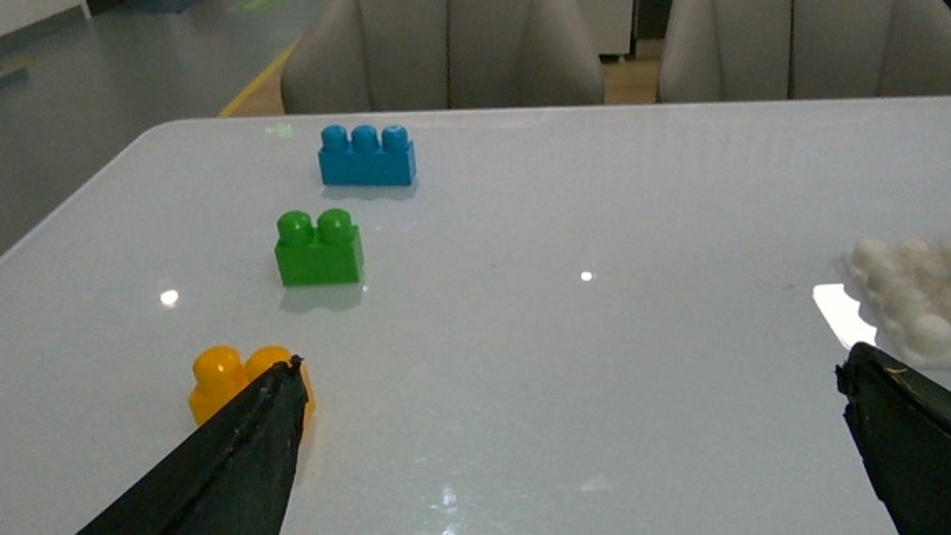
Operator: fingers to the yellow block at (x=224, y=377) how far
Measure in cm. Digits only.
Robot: 34
